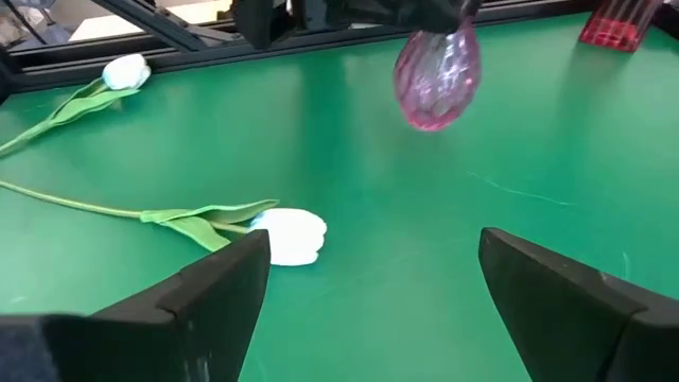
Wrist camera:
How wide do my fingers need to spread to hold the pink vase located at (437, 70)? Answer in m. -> Around 0.056 meters, I'd say.
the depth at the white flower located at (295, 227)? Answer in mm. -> Close to 217 millimeters.
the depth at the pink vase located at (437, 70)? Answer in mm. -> Looks like 218 millimeters.
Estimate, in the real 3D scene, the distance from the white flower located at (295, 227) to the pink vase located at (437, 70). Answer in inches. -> It comes to 5.3 inches.
